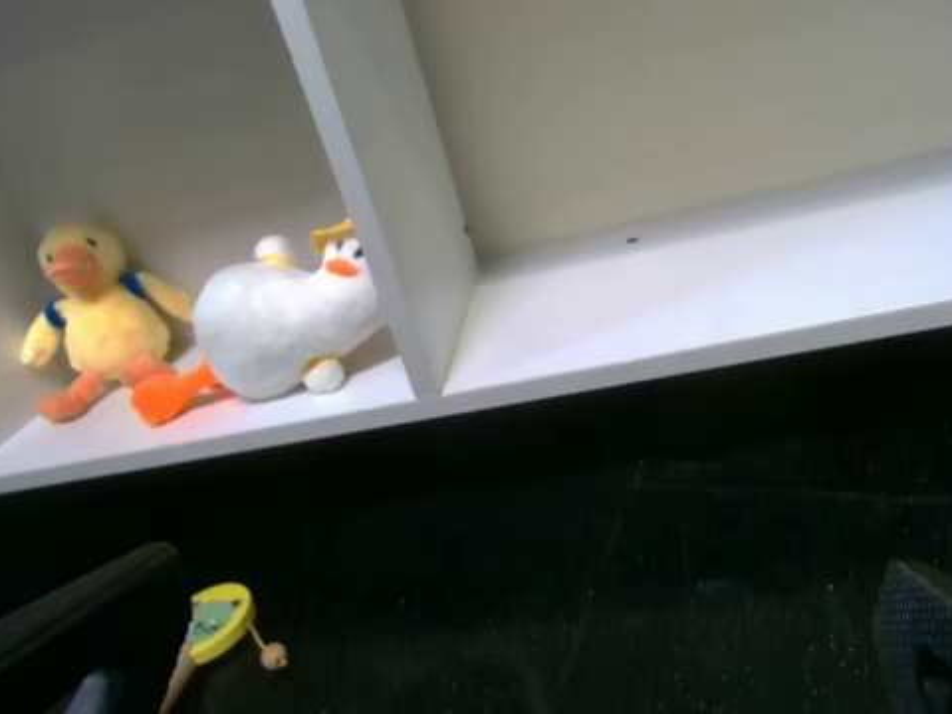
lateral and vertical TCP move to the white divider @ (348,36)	2.9 inches left, 2.6 inches up
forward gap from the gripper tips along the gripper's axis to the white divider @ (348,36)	10.2 inches
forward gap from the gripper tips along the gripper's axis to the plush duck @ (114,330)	12.3 inches
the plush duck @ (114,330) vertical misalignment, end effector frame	4.4 inches down
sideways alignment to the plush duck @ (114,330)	10.3 inches left
